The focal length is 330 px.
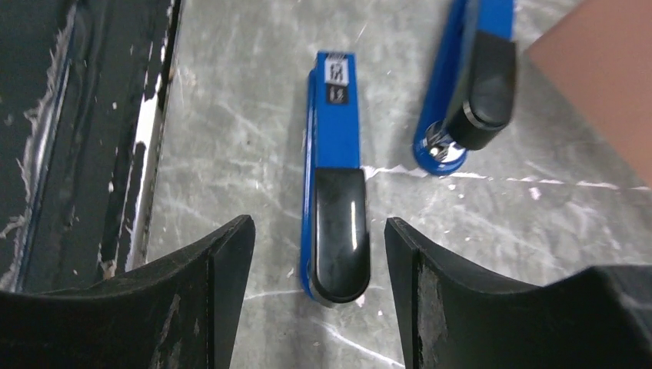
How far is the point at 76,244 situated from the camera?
0.201 metres

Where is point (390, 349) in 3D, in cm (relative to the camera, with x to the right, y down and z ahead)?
(3.6, 10.3, 20.5)

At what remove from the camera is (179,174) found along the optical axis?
21.4cm

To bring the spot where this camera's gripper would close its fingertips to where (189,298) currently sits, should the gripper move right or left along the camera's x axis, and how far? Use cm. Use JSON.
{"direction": "left", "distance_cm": 3.0}

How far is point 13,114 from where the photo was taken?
20.5cm

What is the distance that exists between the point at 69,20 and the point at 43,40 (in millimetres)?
21

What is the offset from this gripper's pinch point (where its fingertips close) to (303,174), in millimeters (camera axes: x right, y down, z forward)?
(-13, -24, 70)

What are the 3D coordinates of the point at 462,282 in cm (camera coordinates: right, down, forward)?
(2.8, 2.1, 7.1)

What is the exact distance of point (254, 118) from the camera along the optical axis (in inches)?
8.82

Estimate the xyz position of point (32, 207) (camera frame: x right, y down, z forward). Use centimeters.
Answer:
(-18.0, 1.5, 19.8)

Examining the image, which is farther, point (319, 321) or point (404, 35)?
point (404, 35)

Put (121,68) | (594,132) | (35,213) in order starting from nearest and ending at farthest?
(35,213)
(121,68)
(594,132)

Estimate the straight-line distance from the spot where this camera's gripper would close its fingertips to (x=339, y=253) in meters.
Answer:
0.015

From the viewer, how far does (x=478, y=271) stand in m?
0.082

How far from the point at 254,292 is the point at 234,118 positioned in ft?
0.371

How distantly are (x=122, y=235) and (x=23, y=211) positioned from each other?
57 mm

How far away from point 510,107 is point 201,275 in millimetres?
161

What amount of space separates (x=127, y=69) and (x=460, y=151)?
22.9 cm

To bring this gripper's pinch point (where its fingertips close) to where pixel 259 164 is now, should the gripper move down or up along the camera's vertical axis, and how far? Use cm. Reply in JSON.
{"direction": "up", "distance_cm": 3.1}

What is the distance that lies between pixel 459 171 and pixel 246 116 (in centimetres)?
15.0

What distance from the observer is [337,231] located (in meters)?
0.150

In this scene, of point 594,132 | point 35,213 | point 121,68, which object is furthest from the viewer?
point 594,132

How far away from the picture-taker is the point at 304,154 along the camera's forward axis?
0.729 feet

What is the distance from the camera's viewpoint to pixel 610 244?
0.229m

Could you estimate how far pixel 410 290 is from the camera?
4.00 inches

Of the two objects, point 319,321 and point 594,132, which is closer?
point 319,321

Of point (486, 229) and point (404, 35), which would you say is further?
point (404, 35)
